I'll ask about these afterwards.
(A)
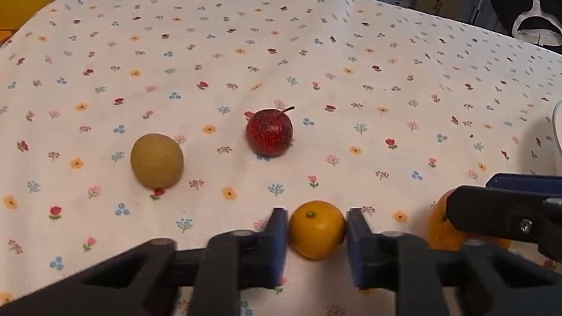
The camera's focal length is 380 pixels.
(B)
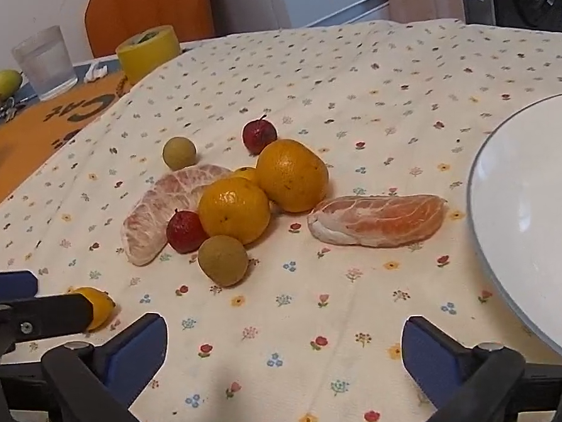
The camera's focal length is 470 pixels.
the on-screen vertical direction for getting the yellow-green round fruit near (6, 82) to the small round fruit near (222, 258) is down
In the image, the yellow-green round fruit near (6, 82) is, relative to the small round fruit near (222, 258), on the left.
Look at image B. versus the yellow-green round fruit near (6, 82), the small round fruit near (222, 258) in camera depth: closer
